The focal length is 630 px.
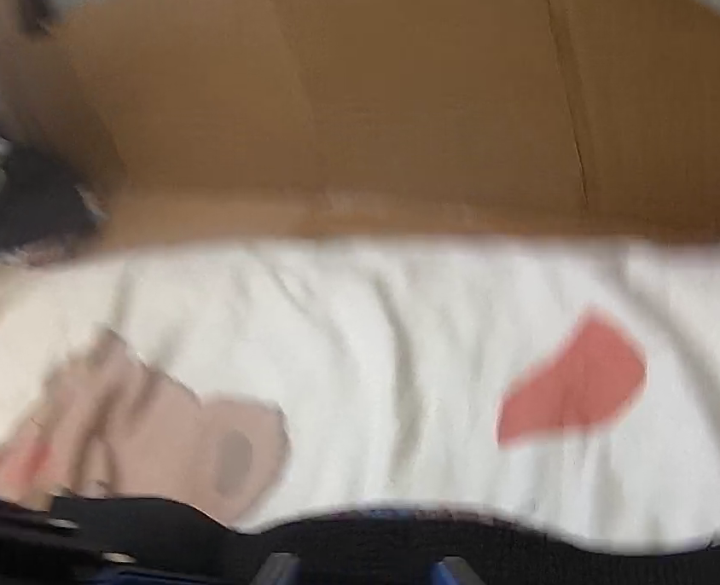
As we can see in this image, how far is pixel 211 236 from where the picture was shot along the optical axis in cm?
53.7

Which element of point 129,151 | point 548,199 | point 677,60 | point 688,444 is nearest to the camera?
point 688,444

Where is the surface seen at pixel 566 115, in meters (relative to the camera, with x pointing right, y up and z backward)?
(0.117, 0.107, -0.346)

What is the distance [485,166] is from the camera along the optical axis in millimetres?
406

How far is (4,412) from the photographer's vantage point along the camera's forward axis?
37.9cm

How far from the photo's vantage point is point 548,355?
288mm

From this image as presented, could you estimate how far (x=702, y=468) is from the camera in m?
0.211

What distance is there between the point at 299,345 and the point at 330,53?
0.212 m

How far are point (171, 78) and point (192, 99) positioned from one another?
0.094 feet

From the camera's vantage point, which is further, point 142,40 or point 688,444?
point 142,40

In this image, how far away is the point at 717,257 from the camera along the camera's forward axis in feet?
0.968

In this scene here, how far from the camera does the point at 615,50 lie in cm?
30.0

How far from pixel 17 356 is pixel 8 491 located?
14.7 cm

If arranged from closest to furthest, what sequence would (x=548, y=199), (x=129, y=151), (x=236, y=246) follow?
1. (x=548, y=199)
2. (x=236, y=246)
3. (x=129, y=151)

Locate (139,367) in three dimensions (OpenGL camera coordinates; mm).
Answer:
(-135, -42, -371)

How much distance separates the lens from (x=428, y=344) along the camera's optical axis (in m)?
0.319

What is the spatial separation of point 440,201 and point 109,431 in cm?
26.9

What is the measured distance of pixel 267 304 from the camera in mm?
383

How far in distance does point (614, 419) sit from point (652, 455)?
25mm

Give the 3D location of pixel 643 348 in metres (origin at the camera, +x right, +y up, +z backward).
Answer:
(0.128, -0.021, -0.265)

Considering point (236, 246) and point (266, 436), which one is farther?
point (236, 246)

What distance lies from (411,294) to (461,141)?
0.118 meters

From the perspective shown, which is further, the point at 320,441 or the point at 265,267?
the point at 265,267
